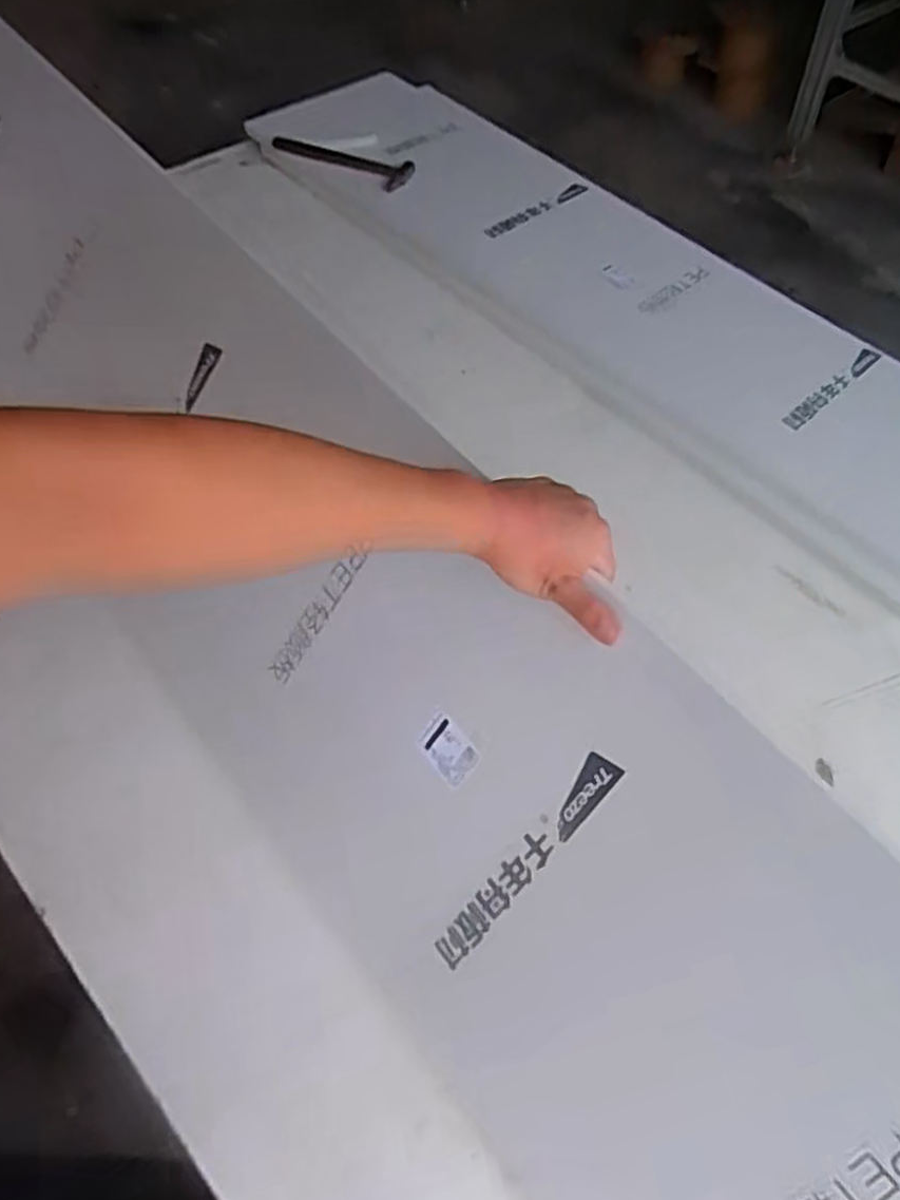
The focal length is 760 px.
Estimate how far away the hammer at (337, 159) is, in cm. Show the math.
Edge pixels: (271, 146), (414, 173)
True size across the view ~ 23.6 cm
Size in the image = sqrt((414 - 271)**2 + (173 - 146)**2) = 146 px
Depth = focal length * true size / size in the image = 760 * 23.6 / 146 = 122.8 cm
